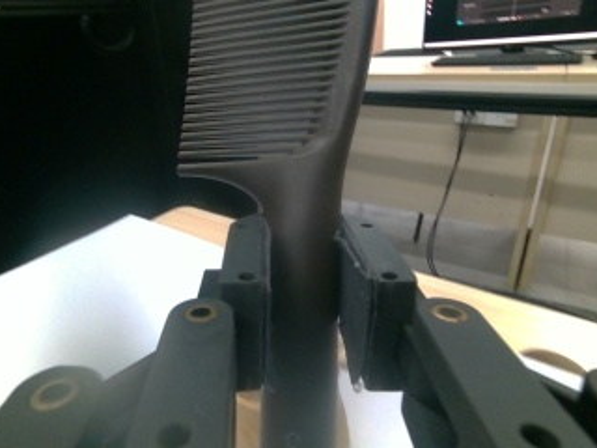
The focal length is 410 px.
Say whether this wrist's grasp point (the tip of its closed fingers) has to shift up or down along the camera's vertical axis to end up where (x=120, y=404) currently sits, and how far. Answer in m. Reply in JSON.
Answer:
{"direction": "down", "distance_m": 0.021}

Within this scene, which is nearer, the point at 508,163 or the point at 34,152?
the point at 34,152

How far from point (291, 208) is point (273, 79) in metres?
0.031

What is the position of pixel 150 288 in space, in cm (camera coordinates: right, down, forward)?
(-16.4, 7.1, 43.7)

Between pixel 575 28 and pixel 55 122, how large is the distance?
1.598 m

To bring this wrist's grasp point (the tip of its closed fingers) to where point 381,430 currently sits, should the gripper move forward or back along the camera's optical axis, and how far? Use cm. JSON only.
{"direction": "forward", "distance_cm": 16.6}

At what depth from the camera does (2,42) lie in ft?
2.663

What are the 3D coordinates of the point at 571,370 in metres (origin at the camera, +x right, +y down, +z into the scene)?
(0.223, 0.120, 0.350)

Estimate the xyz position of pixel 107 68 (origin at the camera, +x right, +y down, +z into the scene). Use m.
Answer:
(-0.505, -0.412, 1.027)

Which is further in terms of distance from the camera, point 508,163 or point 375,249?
point 508,163

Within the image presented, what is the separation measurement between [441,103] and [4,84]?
996 millimetres

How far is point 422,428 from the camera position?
0.071m

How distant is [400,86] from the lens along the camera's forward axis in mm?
1100

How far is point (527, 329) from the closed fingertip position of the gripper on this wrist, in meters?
0.361

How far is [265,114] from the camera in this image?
9.5 cm

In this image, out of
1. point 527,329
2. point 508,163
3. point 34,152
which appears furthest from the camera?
point 508,163

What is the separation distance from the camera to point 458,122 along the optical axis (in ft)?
4.400

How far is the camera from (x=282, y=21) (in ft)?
0.309

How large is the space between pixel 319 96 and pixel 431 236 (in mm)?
1568

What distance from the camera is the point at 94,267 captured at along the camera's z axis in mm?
481

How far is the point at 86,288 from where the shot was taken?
441 millimetres

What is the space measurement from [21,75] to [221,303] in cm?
103.3

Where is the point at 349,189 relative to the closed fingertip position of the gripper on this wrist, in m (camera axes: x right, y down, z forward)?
(0.208, -0.148, 1.575)

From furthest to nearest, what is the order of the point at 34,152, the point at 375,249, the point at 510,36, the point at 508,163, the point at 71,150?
the point at 510,36
the point at 508,163
the point at 71,150
the point at 34,152
the point at 375,249

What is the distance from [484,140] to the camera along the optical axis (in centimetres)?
133.5

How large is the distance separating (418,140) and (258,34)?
1.430 meters

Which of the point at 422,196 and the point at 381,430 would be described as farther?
the point at 422,196
